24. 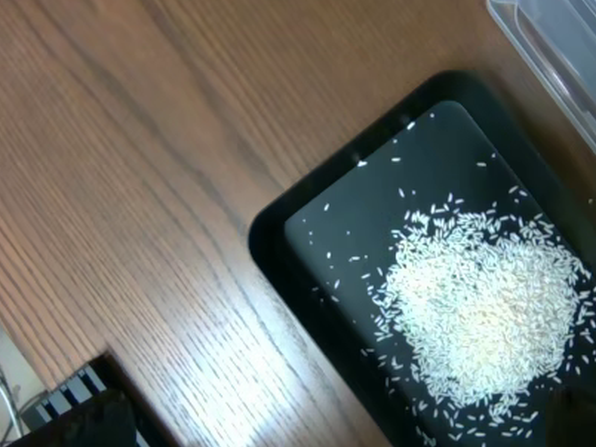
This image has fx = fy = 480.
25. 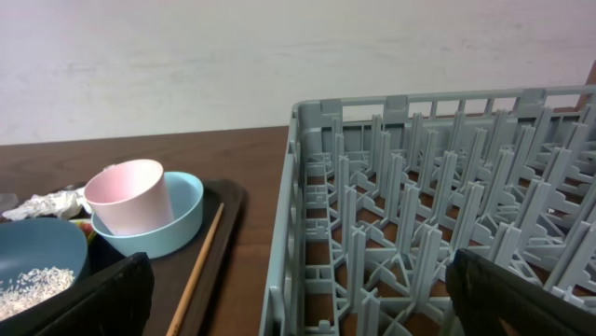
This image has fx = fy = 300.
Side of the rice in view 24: right.
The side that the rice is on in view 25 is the left.
